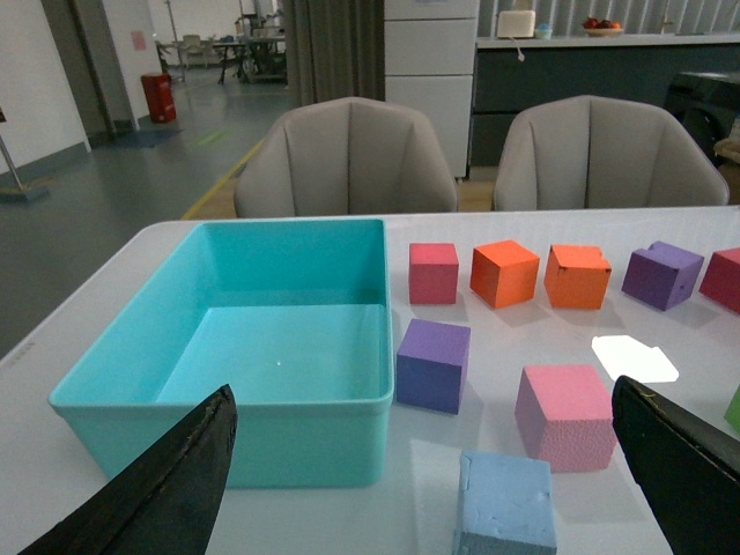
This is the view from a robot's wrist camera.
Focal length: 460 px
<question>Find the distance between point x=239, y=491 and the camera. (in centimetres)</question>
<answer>approximately 36.9 cm</answer>
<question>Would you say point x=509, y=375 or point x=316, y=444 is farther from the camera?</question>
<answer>point x=509, y=375</answer>
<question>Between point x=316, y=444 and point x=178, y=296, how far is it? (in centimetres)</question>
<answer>approximately 27.8 cm</answer>
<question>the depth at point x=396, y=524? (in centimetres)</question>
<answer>approximately 34.2 cm</answer>
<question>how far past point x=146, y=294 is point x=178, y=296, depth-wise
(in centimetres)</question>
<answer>approximately 6.9 cm</answer>
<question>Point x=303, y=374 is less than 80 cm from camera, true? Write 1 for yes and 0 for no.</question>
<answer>1</answer>
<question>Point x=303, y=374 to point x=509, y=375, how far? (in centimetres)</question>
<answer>approximately 21.6 cm</answer>
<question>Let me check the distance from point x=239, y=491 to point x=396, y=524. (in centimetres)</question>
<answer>approximately 12.7 cm</answer>
